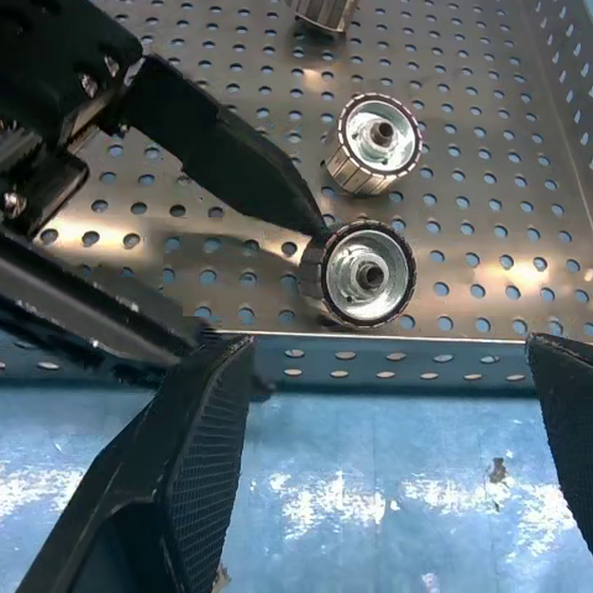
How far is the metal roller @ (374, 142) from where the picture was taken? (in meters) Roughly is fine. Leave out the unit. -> 0.20
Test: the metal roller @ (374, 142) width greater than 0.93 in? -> Yes
